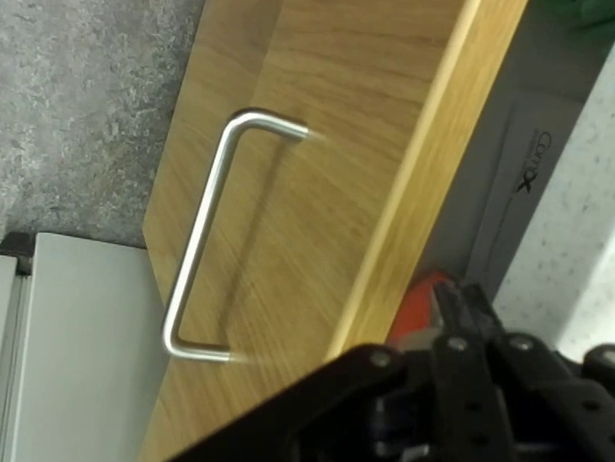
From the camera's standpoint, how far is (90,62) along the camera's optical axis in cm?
89.6

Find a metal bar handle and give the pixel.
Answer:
[196,239]

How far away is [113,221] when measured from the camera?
994 mm

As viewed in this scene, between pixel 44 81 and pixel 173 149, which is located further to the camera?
pixel 44 81

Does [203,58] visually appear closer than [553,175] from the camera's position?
No

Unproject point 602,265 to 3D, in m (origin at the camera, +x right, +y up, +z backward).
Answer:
(0.084, -0.010, -0.153)

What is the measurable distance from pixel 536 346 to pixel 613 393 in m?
0.02

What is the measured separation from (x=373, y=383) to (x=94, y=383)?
1.910 feet

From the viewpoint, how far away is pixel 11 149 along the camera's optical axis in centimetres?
90.4

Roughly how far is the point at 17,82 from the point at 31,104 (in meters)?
0.03

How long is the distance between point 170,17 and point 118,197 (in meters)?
0.31

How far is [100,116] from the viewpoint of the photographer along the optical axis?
92.9cm

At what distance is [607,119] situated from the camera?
156 mm

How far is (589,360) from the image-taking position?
4.57 inches

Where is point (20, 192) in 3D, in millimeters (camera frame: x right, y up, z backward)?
(-454, 60, -930)

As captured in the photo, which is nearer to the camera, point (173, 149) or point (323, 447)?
point (323, 447)

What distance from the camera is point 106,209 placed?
98.3 centimetres

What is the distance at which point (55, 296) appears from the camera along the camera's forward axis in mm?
772
